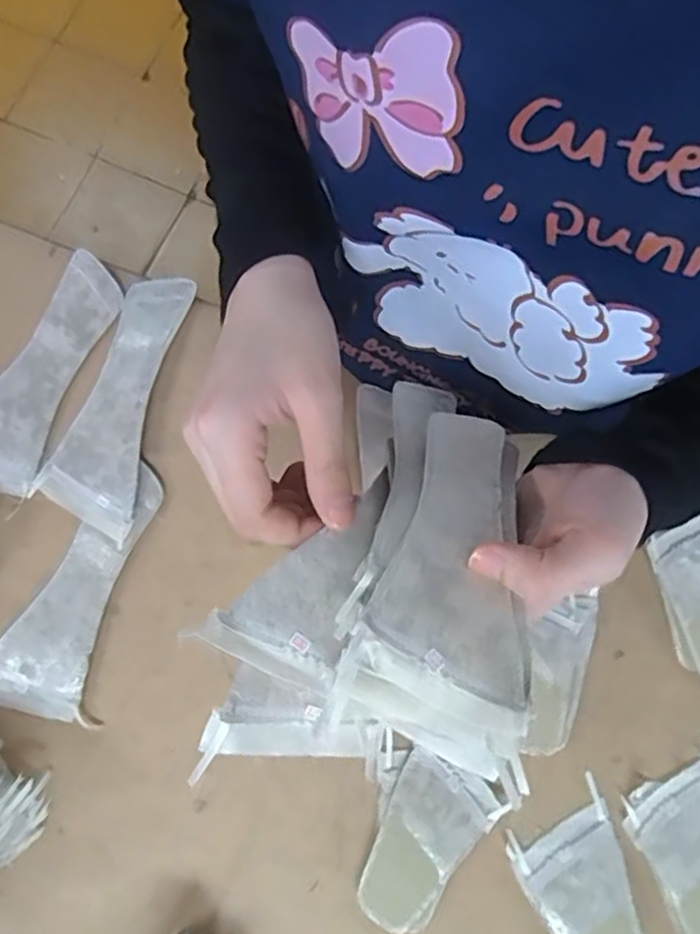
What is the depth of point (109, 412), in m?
0.433
